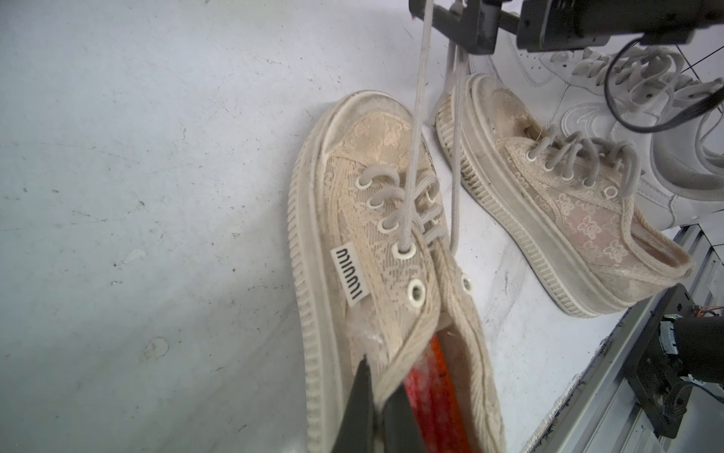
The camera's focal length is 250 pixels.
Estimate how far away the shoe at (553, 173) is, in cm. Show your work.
Actual size ≈ 22.2 cm
Edge pixels: (475, 74), (649, 295)
Apparent size = √((649 − 475)² + (295 − 74)²) = 281 px
Distance from the camera = focal length × actual size ÷ apparent size = 250 × 22.2 ÷ 281 = 19.8 cm
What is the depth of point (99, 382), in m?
0.113
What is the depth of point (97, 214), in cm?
12.9
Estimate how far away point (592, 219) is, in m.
0.200
